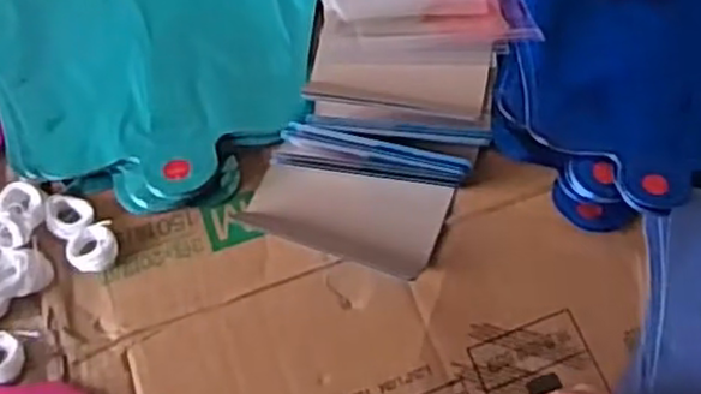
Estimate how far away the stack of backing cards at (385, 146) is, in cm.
53.8
